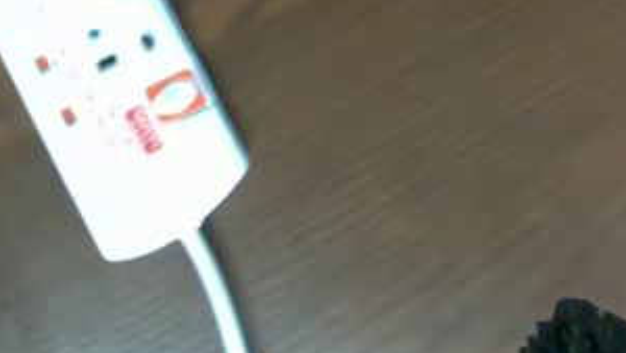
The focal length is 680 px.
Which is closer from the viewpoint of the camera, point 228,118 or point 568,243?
point 228,118

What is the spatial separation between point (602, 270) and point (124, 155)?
20.2 centimetres

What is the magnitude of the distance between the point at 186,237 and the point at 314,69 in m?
0.087

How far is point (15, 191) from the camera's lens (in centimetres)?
26.7

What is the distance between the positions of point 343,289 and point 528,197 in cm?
8.6

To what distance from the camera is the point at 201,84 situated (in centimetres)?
26.0

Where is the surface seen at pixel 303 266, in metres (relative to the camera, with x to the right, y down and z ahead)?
(-0.005, 0.037, 0.289)

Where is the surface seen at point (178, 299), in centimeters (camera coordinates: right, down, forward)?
(-5.6, 5.1, 28.1)

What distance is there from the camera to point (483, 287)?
30.2cm

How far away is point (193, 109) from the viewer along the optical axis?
10.12 inches

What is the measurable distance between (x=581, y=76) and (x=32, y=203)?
0.235m

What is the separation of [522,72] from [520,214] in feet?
0.193

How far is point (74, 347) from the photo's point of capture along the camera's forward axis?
0.899 feet

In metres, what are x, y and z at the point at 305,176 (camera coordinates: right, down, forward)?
(-0.004, 0.000, 0.288)

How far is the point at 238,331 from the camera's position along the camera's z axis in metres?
0.279

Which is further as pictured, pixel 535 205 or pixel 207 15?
pixel 535 205

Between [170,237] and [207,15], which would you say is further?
[207,15]

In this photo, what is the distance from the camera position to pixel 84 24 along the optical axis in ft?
0.797

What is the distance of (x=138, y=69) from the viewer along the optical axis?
0.248 meters

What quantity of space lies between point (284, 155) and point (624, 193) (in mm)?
141

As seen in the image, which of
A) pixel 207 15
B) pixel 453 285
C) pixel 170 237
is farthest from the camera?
pixel 453 285

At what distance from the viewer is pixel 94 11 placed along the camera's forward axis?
24.4 cm

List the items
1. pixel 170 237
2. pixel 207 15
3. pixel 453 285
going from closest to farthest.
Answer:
pixel 170 237
pixel 207 15
pixel 453 285
